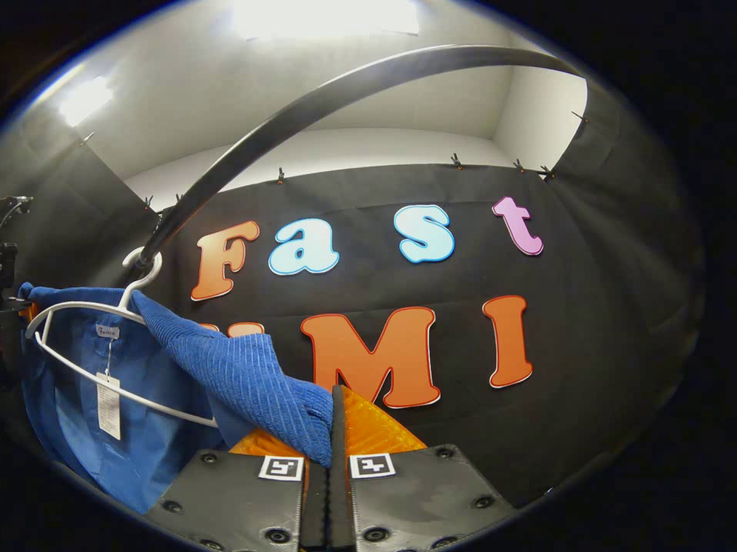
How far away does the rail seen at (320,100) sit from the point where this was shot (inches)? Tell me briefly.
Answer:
Along the camera's viewing axis, the rail seen at (320,100) is 3.5 in out.
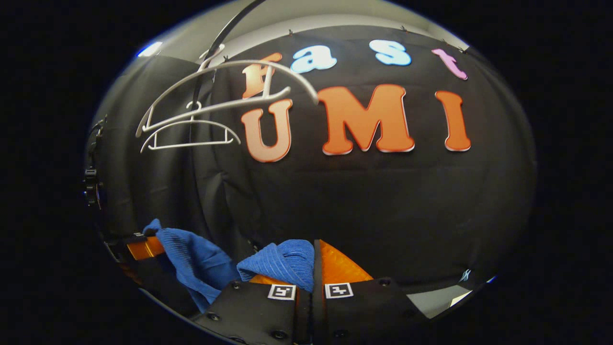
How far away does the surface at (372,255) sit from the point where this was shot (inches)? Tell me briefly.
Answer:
Along the camera's viewing axis, the surface at (372,255) is 23.2 in out.
